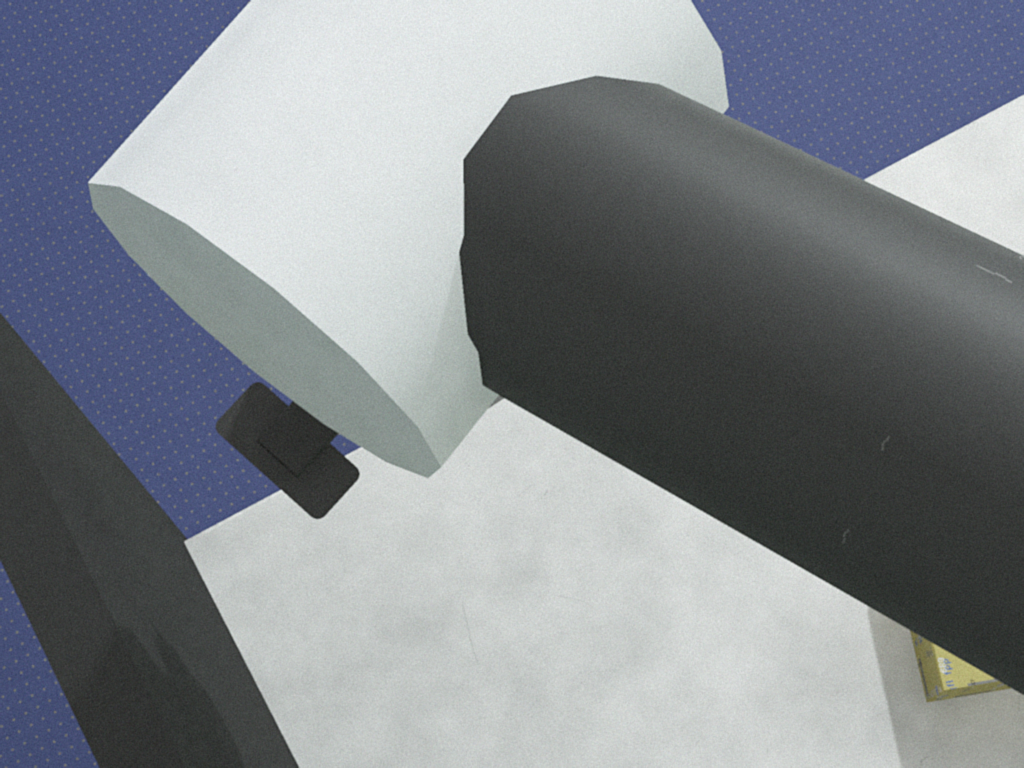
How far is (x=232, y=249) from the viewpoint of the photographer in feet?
1.181

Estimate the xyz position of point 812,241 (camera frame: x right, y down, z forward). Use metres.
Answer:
(0.057, -0.027, 0.348)

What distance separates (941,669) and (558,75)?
0.559 m

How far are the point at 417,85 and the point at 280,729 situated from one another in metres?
0.583

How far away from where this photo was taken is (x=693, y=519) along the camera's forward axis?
0.926 m

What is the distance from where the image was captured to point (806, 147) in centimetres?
165.8

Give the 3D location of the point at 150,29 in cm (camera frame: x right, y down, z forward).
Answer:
(-33.7, -33.0, 170.1)

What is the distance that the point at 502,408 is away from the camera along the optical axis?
0.945 meters

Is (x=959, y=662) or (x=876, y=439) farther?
(x=959, y=662)

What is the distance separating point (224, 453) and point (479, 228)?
1.235 m

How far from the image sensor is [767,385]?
344mm

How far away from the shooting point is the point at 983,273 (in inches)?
13.57

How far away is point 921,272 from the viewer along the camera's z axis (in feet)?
1.128

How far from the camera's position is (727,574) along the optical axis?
36.13 inches

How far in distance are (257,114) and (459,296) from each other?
0.055 meters

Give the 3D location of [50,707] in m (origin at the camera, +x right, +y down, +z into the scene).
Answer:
(-0.382, 0.268, 1.514)

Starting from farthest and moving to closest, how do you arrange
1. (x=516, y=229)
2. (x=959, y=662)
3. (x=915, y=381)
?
1. (x=959, y=662)
2. (x=516, y=229)
3. (x=915, y=381)

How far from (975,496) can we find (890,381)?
0.084 feet

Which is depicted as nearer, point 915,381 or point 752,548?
point 915,381

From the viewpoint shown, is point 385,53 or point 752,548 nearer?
point 385,53

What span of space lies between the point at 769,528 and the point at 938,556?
0.037 m

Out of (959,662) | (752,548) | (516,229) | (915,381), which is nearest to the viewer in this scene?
(915,381)

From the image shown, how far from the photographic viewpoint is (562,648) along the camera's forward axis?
2.977ft
